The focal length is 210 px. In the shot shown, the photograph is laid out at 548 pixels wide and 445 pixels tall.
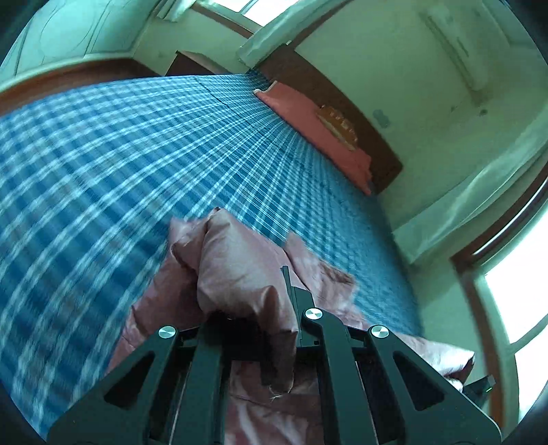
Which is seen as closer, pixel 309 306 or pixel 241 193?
pixel 309 306

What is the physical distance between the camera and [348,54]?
118.9 centimetres

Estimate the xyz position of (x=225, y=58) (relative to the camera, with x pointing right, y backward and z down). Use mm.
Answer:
(-397, -1289, -1313)

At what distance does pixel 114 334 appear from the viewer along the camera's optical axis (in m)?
0.135

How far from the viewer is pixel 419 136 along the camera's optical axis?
1.444 m

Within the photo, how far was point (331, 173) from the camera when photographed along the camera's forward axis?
40.62 inches

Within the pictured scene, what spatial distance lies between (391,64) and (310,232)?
167.7 centimetres

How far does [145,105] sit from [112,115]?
0.102 m

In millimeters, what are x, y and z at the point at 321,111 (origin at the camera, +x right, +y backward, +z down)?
(296, -1199, -706)

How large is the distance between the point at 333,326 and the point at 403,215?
1.589 meters

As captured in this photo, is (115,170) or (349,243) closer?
(115,170)

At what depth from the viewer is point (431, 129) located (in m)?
1.370

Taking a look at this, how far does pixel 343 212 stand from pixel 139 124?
0.718 meters

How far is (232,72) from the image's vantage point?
135.2 cm

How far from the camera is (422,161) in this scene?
1.455 metres

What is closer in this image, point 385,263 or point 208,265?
point 208,265

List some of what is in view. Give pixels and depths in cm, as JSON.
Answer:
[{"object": "plaid bed", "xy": [120, 154], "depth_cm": 24.9}, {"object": "garment", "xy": [240, 270], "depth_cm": 8.1}]

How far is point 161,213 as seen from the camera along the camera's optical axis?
0.845 feet
